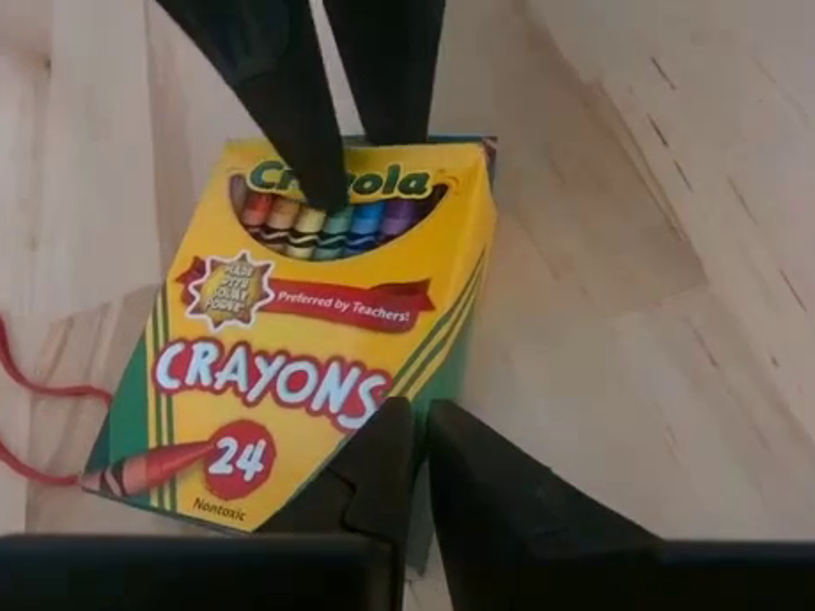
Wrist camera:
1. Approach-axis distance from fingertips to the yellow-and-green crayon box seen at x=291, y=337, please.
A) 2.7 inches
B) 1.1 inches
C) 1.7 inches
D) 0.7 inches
B
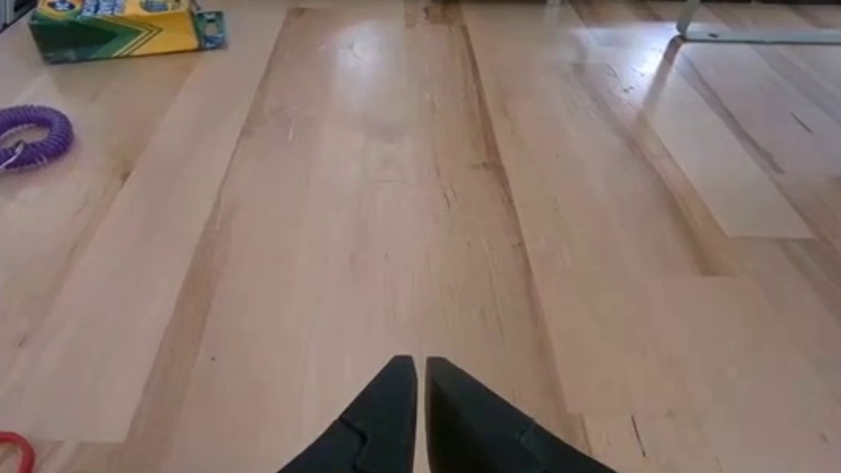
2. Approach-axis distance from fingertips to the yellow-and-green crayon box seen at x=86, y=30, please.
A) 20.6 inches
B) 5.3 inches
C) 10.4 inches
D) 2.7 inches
C
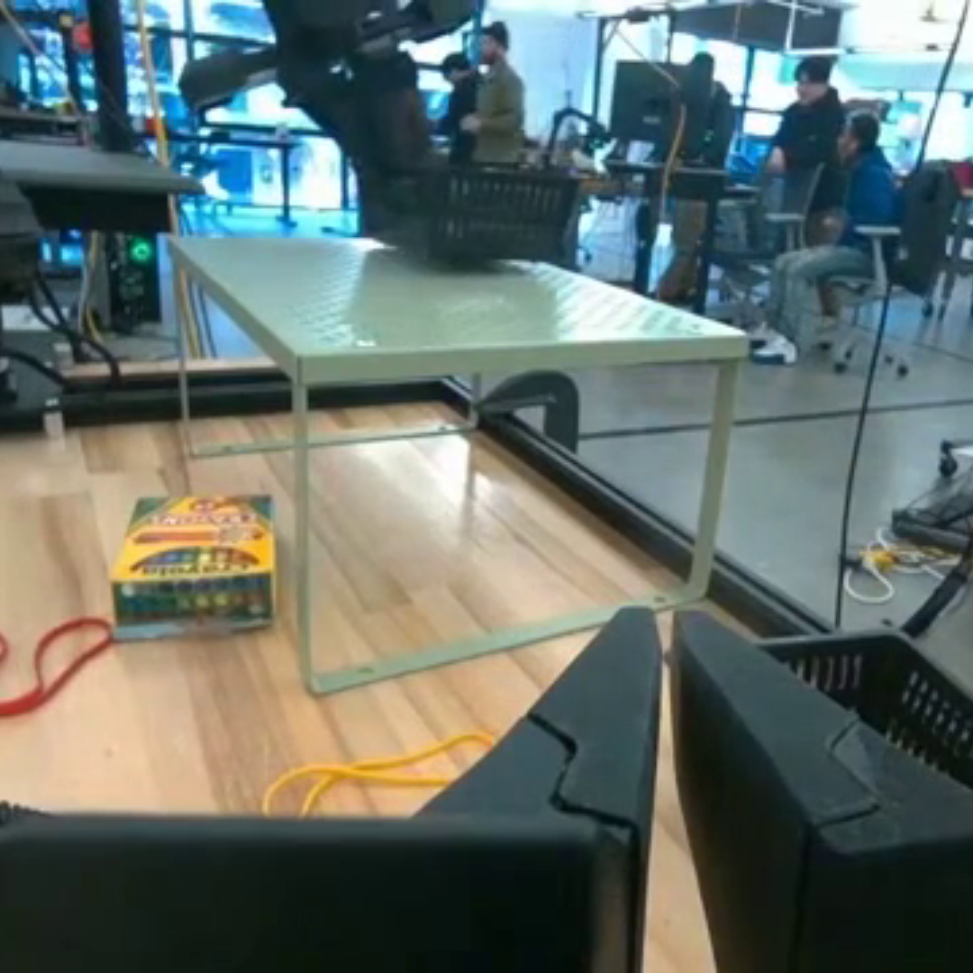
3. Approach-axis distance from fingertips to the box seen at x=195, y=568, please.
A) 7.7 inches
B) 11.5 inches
B
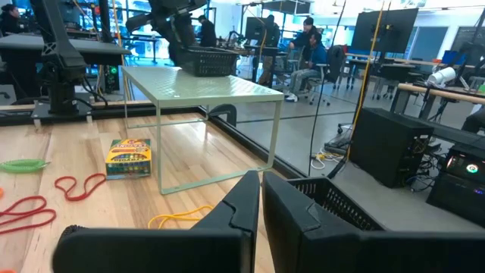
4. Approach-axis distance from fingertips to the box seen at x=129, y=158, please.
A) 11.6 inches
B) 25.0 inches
A
